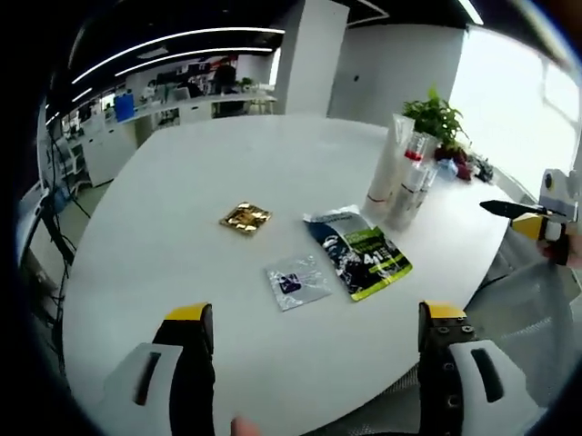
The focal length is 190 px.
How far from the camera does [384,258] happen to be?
269mm

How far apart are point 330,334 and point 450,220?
1.402 feet

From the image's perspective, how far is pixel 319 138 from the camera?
0.692 m

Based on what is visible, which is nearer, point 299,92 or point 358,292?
point 358,292

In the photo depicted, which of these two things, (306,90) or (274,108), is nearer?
(306,90)

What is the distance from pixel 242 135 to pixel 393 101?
2598 millimetres

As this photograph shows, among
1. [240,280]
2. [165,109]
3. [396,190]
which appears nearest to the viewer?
[240,280]

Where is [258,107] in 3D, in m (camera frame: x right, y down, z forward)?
(-0.898, -2.021, 2.841)

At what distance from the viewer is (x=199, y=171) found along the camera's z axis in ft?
1.283

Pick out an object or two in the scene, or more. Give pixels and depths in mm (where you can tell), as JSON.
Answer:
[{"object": "potted plant", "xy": [436, 119], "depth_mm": 687}, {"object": "gold sachet", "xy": [244, 218], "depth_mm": 293}, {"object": "tall white tube", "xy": [384, 171], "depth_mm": 295}, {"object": "white round table", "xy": [182, 182], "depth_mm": 347}, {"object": "clear sachet", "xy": [296, 280]}, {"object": "dark green pouch", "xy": [356, 249], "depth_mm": 274}]

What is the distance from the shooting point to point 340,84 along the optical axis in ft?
9.153

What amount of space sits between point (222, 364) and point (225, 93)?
3.768 metres

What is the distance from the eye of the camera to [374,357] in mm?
161

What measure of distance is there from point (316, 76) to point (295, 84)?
0.361 metres

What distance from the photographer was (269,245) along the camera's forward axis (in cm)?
26.1

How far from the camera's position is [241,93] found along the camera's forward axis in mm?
2630

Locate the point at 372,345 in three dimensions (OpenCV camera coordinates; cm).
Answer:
(6.8, 13.4, 17.2)

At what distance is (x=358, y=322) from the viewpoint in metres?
0.193
